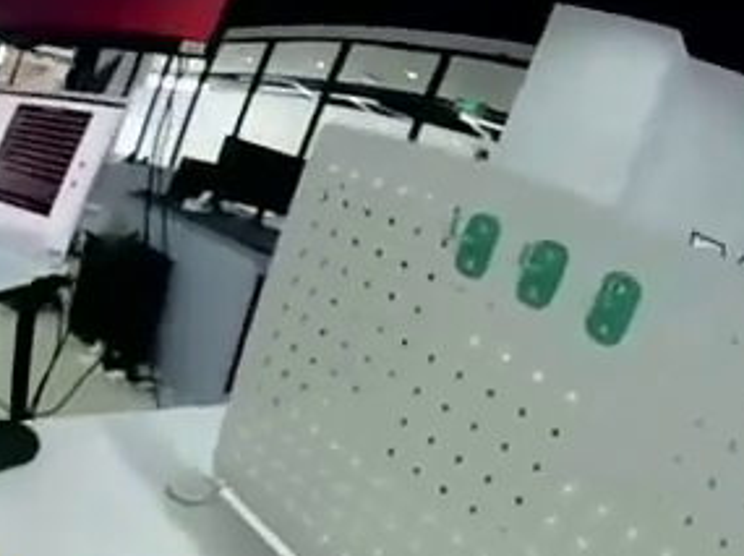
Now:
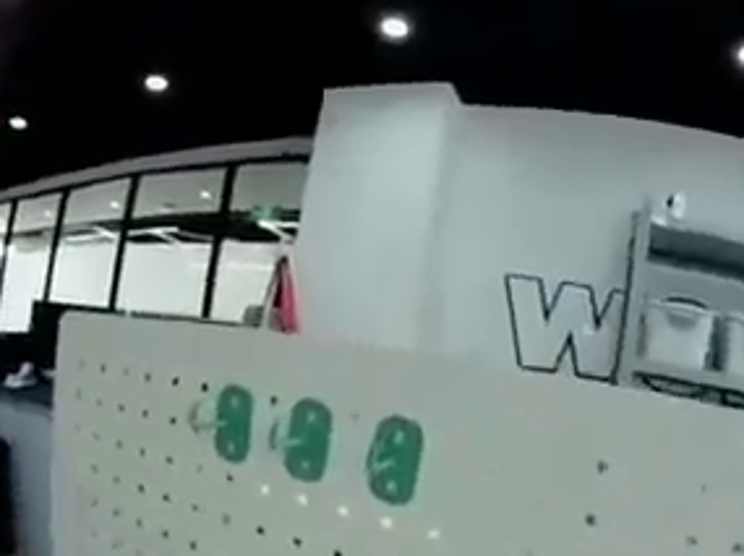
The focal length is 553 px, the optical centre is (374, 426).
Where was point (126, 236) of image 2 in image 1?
[326, 97]
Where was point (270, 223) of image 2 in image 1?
[471, 118]
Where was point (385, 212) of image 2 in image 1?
[592, 136]
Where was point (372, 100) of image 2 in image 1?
[600, 26]
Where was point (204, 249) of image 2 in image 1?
[403, 127]
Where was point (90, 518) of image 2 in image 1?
[303, 304]
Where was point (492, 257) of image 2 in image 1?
[684, 210]
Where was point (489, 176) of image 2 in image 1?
[700, 132]
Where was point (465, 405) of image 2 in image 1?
[682, 281]
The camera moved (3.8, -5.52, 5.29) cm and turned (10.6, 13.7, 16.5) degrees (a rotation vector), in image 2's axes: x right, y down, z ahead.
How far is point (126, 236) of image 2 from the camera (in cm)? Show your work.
Same point in image 1: (326, 97)
Lens distortion: too large to triangulate
Estimated depth ≈ 407.2 cm
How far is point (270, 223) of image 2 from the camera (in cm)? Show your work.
Same point in image 1: (471, 118)
Lens distortion: too large to triangulate
Estimated depth ≈ 355.6 cm
